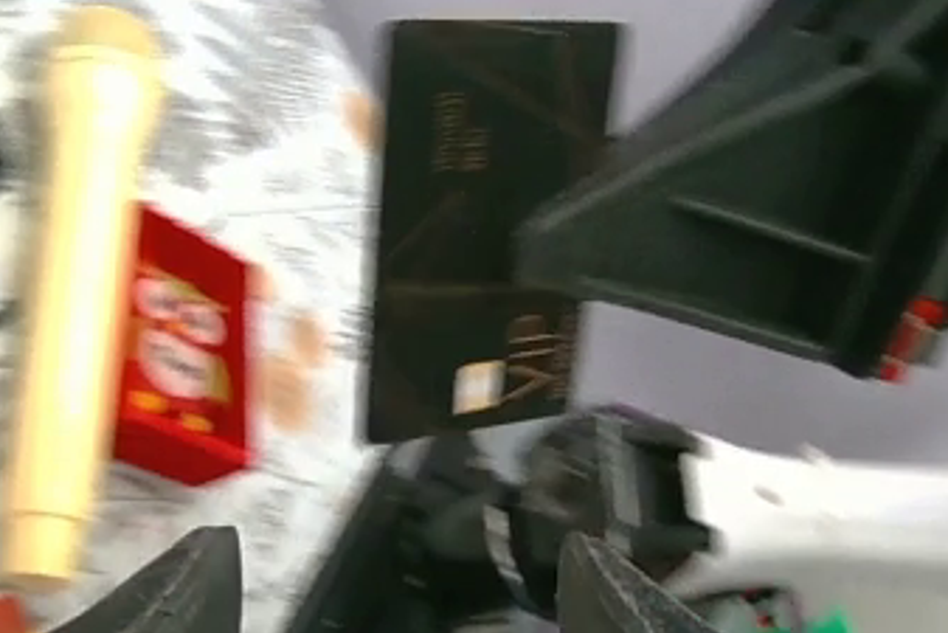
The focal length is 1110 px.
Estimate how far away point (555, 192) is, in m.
0.23
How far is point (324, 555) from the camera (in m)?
0.52
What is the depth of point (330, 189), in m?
0.61
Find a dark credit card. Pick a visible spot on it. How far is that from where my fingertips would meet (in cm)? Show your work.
Where the fingertips would meet: at (395, 557), depth ≈ 14.9 cm
Dark credit card: at (496, 102), depth ≈ 21.2 cm
Forward = object depth - fingertip depth = 21.2 - 14.9 = 6.3 cm
Right of the fingertips ≈ 1.9 cm
Down from the fingertips ≈ -8.0 cm
Total distance = √(forward² + right² + down²) = √(6.3² + 1.9² + (-8.0)²) = 10.4 cm
